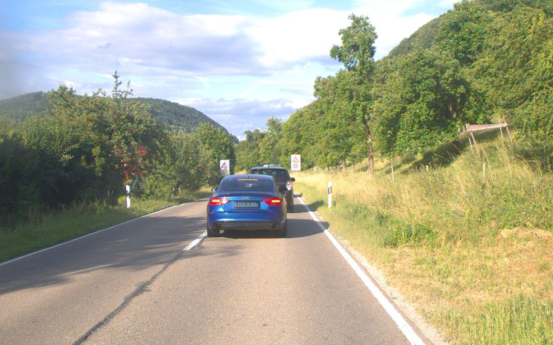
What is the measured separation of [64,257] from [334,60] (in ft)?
90.3

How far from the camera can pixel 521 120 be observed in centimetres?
1542

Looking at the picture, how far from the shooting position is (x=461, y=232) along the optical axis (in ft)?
38.8

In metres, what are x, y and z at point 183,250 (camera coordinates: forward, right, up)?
(11.05, -1.75, -1.40)

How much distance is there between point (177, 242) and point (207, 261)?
2764 millimetres

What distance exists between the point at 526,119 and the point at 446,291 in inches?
384

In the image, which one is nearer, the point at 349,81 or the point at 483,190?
the point at 483,190

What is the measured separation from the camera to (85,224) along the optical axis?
16.2m

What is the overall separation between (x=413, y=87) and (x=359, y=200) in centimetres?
1158

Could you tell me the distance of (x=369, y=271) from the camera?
29.0 feet

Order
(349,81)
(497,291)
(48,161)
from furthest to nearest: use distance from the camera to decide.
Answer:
1. (349,81)
2. (48,161)
3. (497,291)

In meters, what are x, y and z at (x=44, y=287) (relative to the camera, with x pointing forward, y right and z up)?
(7.87, -3.09, -1.45)

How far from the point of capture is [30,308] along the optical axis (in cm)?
662

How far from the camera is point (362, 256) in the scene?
409 inches

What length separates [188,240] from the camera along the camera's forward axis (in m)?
12.7

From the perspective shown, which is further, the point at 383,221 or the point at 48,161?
the point at 48,161

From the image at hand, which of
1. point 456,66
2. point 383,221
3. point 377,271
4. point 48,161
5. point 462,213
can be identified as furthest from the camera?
point 456,66

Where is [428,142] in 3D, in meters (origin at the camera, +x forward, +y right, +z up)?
(29.81, 7.84, 1.48)

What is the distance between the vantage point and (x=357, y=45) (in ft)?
117

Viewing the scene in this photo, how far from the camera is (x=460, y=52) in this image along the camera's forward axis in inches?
1197

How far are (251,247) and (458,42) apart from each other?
23243 millimetres

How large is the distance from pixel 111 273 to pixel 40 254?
3.11 m

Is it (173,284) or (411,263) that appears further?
(411,263)
